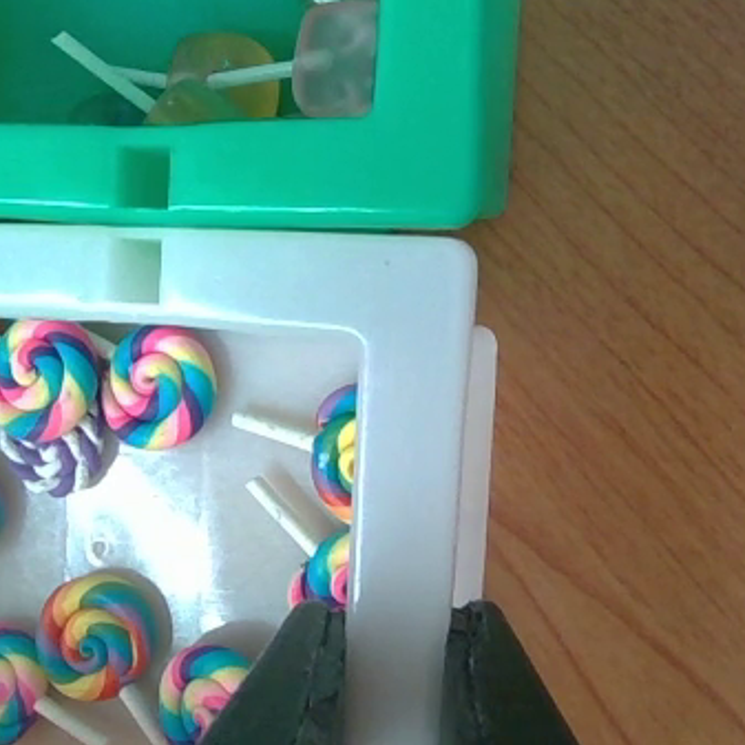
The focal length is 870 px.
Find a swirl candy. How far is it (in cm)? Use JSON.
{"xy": [160, 385], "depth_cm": 16.4}
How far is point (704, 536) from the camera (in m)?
0.148
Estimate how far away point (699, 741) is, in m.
0.149
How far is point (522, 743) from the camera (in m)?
0.063
